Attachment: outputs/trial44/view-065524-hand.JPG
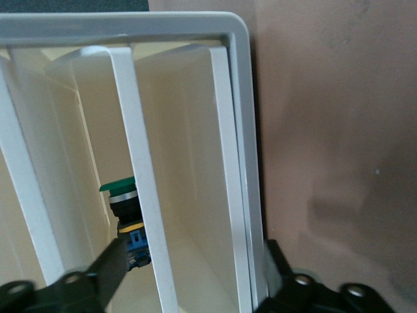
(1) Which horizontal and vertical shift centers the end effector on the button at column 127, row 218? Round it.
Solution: left: 6 cm / up: 1 cm
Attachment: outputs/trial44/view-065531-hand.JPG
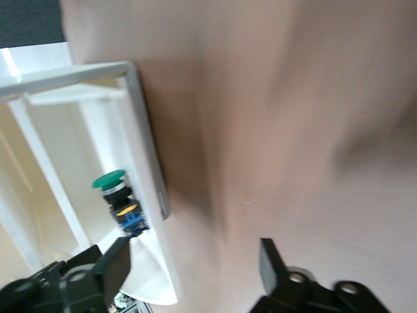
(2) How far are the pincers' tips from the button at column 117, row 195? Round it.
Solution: 18 cm
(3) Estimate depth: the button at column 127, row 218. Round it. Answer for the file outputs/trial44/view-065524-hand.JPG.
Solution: 22 cm
